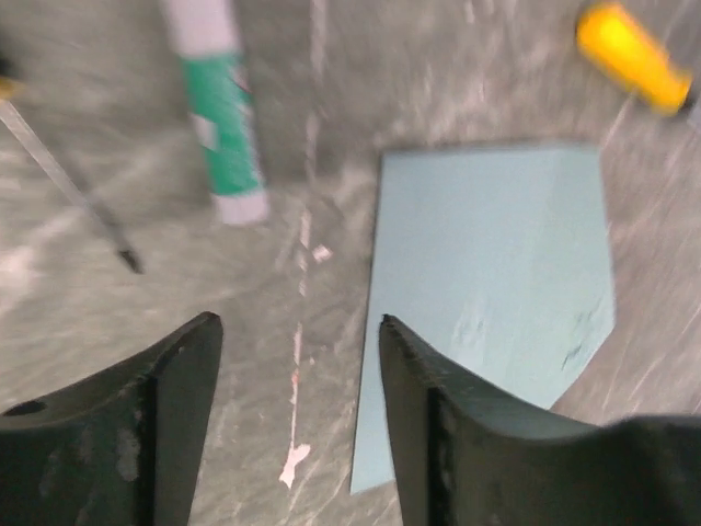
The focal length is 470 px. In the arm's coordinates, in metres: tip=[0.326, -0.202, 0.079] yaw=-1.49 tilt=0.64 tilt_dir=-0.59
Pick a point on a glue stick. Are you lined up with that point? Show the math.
Glue stick: pixel (204, 27)
Spot straight below the gripper: (240, 251)
Gap right in the image: about -0.013 m
Gap up in the image: about 0.085 m
Image right, in the arm's axes = (cos(yaw), sin(yaw)) = (cos(-1.49), sin(-1.49)) = (0.081, -0.997)
Image up, in the arm's axes = (-sin(yaw), cos(yaw)) = (0.997, 0.081)
Move = gap right * image right + gap up * image up = -0.013 * (0.081, -0.997) + 0.085 * (0.997, 0.081) = (0.084, 0.020) m
Goal = tip + move = (0.326, -0.202) + (0.084, 0.020) = (0.410, -0.182) m
Length of the move = sqrt(0.084^2 + 0.020^2) = 0.086 m
Lined up (within 0.02 m)? 0.086 >= 0.02, so no
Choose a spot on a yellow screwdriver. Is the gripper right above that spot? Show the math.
Yellow screwdriver: pixel (617, 44)
Spot straight below the gripper: (240, 251)
Gap right in the image: about 0.180 m
Gap up in the image: about 0.086 m
Image right, in the arm's axes = (cos(yaw), sin(yaw)) = (cos(-1.49), sin(-1.49)) = (0.081, -0.997)
Image up, in the arm's axes = (-sin(yaw), cos(yaw)) = (0.997, 0.081)
Move = gap right * image right + gap up * image up = 0.180 * (0.081, -0.997) + 0.086 * (0.997, 0.081) = (0.100, -0.172) m
Goal = tip + move = (0.326, -0.202) + (0.100, -0.172) = (0.426, -0.374) m
Length of the move = sqrt(0.100^2 + (-0.172)^2) = 0.199 m
Lined up (within 0.02 m)? 0.199 >= 0.02, so no
